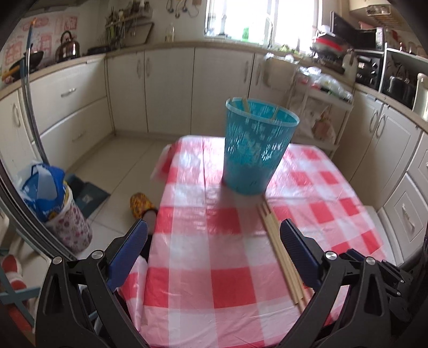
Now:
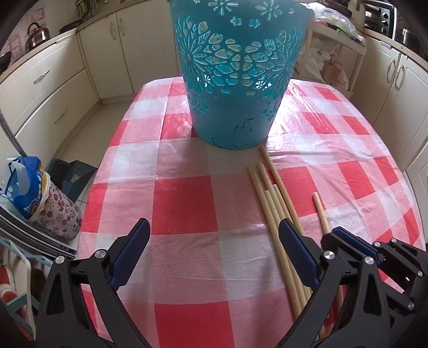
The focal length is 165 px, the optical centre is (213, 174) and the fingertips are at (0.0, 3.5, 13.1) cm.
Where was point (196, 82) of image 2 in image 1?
[235, 159]
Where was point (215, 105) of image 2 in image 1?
[242, 171]
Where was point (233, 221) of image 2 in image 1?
[249, 230]
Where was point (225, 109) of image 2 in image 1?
[247, 173]
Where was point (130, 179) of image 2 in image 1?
[189, 205]
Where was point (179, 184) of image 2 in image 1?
[220, 211]
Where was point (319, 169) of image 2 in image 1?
[295, 207]
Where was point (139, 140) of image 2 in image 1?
[190, 182]
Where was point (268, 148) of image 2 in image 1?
[266, 195]
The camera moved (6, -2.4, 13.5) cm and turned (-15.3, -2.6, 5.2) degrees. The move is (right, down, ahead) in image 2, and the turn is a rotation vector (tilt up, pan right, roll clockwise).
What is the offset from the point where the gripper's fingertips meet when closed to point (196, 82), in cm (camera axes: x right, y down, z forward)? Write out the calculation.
In image 1: (235, 159)
Lens distortion: noticeable, but triangulation still works here
Corrected for the turn = (235, 159) rotated by (15.3, 2.6, -5.2) degrees = (241, 110)
Parallax in x = 241 - 196 = 45 px
Pixels from centre = 241 - 213 = 28 px
Depth = (focal length * move right - pixels from centre * move ahead) / parallax = (165 * 6 - 28 * 13.5) / 45 = (990 - 378) / 45 = 612 / 45 = 13.6 cm
Right of the camera: about -1.5 cm
Down from the camera: about -8.6 cm
From the fingertips = (right, down, depth) - fingertips = (-1.5, -8.6, 13.6) - (0.0, 3.5, 13.1) = (-1.5, -12.1, 0.5) cm
Would the fingertips close on that exact spot? no
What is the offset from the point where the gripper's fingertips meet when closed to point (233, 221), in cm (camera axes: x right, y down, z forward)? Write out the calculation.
In image 1: (249, 230)
Lens distortion: too large to triangulate
Estimated depth: about 13.3 cm
Right of the camera = (x - centre x) * depth / focal length = (233 - 213) * 13.3 / 165 = 1.6 cm
Down from the camera = (y - centre y) * depth / focal length = (221 - 174) * 13.3 / 165 = 3.8 cm
From the fingertips = (right, down, depth) - fingertips = (1.6, 3.8, 13.3) - (0.0, 3.5, 13.1) = (1.6, 0.3, 0.2) cm
Would the fingertips close on that exact spot? yes
